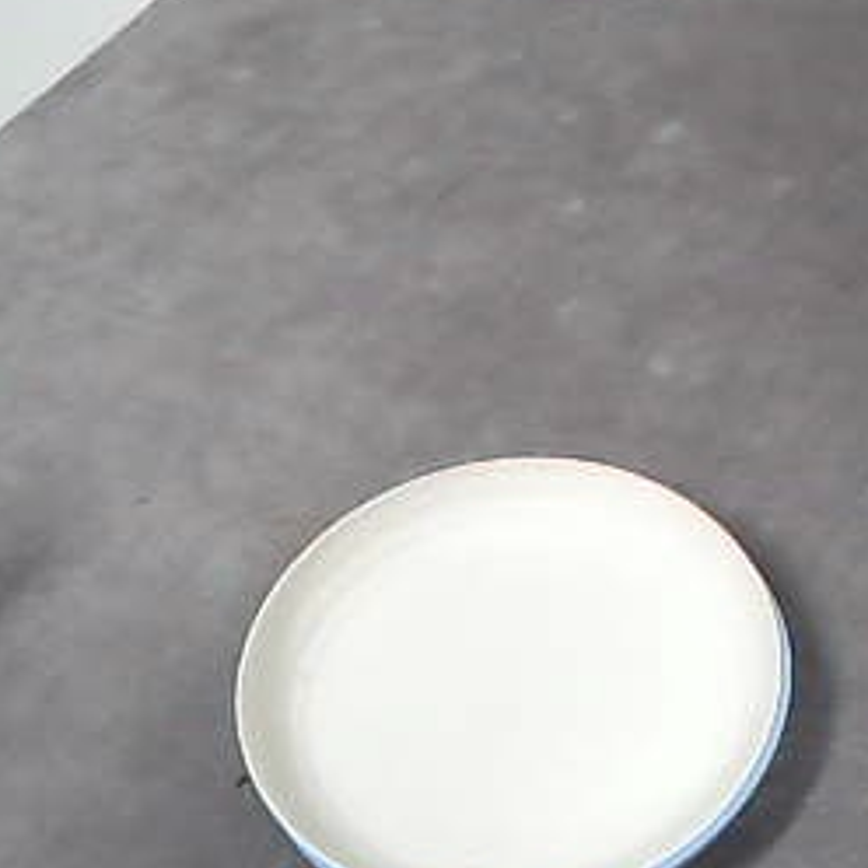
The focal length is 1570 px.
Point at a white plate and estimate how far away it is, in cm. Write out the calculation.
Pixel: (509, 684)
Edge pixels: (272, 811), (754, 570)
Size in pixels = √((754 - 272)² + (811 - 570)²) = 539 px
Actual size ≈ 19.8 cm
Depth = focal length × actual size / size in pixels = 1570 × 19.8 / 539 = 57.7 cm
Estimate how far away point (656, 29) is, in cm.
88.0
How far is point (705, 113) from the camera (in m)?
0.816
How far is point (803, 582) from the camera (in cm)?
60.4
